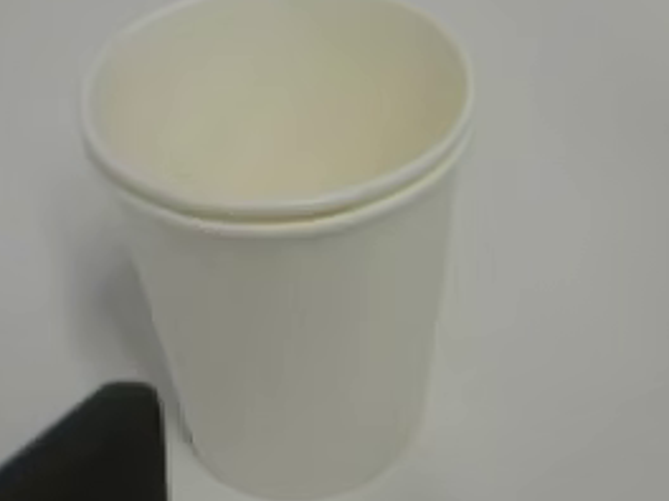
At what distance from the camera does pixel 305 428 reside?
9.49 inches

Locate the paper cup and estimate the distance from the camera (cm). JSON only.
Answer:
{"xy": [285, 231], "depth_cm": 20.0}

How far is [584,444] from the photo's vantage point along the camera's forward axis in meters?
0.26

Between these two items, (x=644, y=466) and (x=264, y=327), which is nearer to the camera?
(x=264, y=327)

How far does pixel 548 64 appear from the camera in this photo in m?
0.38

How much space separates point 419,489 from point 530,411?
0.102 feet

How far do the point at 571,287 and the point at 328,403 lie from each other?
88mm

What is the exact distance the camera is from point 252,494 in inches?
10.24

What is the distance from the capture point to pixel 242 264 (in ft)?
0.68

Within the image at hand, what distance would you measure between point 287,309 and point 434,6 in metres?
0.22

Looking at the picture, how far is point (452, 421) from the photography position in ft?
0.89

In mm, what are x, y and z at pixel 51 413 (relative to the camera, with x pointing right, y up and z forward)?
(-58, -34, 281)

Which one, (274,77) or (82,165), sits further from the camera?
(82,165)

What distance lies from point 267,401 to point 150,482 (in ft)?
0.38

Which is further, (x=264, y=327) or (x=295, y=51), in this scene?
(x=295, y=51)

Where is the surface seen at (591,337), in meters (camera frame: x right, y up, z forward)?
(0.059, -0.021, 0.286)

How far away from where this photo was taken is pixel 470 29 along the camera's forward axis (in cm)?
39.9

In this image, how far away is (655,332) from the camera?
0.938 feet
